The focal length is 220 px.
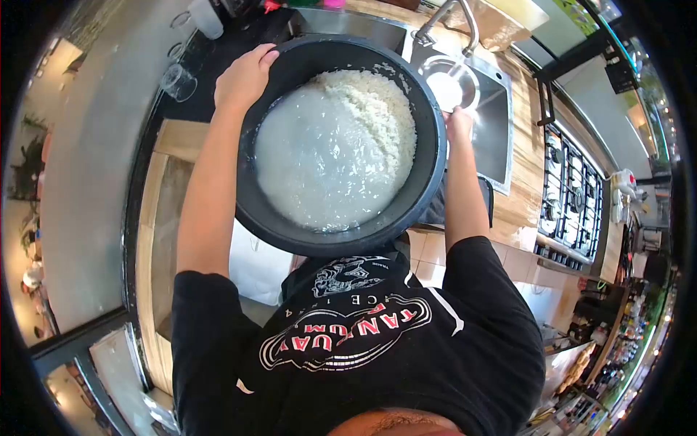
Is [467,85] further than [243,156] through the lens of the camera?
Yes

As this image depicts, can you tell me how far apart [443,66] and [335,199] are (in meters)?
0.458

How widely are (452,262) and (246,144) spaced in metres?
0.446

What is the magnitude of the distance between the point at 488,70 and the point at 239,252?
1275 millimetres

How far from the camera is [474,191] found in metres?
0.385

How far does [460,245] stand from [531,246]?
420 millimetres

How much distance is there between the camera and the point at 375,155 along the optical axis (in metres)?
0.433

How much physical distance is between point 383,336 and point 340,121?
1.282 ft

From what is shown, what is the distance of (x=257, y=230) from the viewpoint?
0.303 m

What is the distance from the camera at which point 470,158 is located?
0.404 metres

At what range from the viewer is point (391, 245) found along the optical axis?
661 mm

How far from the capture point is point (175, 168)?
0.497 meters

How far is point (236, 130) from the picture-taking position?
266 mm

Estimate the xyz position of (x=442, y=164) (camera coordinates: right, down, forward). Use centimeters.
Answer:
(15.1, -8.1, 31.2)

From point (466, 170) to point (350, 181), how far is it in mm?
241

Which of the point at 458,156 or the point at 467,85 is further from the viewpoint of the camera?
the point at 467,85

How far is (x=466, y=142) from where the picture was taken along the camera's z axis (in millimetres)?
412

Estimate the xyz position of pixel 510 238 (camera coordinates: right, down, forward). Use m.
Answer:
(0.503, 0.065, 0.537)

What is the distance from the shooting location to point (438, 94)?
648 millimetres

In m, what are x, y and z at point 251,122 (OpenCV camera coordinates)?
(-0.188, -0.192, 0.400)
